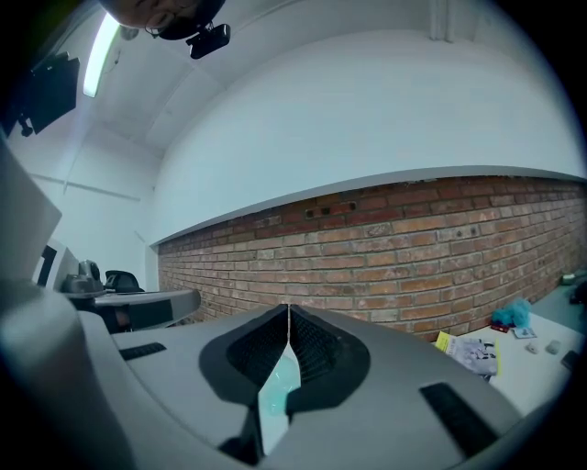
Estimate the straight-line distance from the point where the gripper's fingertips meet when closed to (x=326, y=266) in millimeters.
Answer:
506

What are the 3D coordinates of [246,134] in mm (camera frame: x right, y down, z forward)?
(-269, -638, 711)

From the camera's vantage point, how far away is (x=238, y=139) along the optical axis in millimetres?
737

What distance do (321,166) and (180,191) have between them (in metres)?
1.28

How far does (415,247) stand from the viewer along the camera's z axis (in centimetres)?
43.1

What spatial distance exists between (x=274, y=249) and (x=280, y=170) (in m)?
0.38

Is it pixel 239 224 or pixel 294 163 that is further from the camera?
pixel 239 224

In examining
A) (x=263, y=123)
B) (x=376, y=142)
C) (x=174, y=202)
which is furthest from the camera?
(x=174, y=202)

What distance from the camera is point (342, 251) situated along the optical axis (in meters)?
0.56

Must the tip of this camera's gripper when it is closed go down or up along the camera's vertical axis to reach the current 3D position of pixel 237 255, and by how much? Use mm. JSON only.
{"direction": "down", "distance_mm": 53}

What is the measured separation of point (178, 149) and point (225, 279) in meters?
1.89

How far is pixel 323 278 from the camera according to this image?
0.58 meters

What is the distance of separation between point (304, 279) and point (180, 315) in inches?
21.46

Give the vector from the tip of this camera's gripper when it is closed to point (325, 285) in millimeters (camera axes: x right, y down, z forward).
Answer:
(158, 149, 468)

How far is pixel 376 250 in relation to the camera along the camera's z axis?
1.637ft

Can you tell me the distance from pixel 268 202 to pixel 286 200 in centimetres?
8.3

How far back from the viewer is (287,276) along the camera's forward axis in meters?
0.66

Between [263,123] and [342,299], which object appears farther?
[263,123]

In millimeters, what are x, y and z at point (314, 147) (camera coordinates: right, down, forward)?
(98, -376, 506)

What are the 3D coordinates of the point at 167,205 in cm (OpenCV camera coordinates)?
(-134.3, -36.6, 120.1)

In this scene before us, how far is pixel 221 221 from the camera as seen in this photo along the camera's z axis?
0.84 m

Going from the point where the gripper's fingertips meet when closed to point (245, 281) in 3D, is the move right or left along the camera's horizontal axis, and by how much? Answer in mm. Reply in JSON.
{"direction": "left", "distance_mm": 256}

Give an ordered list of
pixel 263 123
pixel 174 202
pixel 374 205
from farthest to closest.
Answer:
1. pixel 174 202
2. pixel 263 123
3. pixel 374 205

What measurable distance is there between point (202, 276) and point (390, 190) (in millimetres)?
1325

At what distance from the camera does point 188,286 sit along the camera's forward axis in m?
1.08

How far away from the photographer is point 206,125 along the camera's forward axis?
3.418 ft

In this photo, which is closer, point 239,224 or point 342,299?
point 342,299
